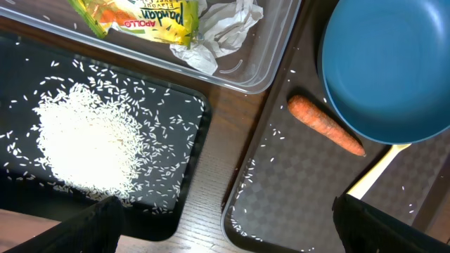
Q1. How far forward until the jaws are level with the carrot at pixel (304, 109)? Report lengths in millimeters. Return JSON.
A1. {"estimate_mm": 183}

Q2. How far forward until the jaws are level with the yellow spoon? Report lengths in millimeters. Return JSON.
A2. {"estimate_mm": 178}

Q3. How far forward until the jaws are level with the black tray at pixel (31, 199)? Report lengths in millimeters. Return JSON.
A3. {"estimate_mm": 138}

